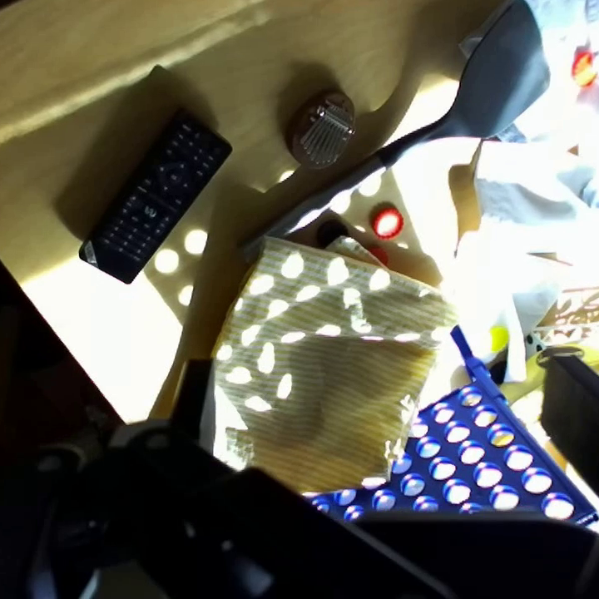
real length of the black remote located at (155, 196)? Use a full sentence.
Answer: The length of the black remote located at (155, 196) is about 6.2 inches.
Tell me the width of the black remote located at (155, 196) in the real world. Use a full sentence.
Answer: The physical width of the black remote located at (155, 196) comes out to 2.2 inches.
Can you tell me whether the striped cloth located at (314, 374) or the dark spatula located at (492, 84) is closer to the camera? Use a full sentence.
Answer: The striped cloth located at (314, 374) and the dark spatula located at (492, 84) differ in depth, and the closer of them is the dark spatula.
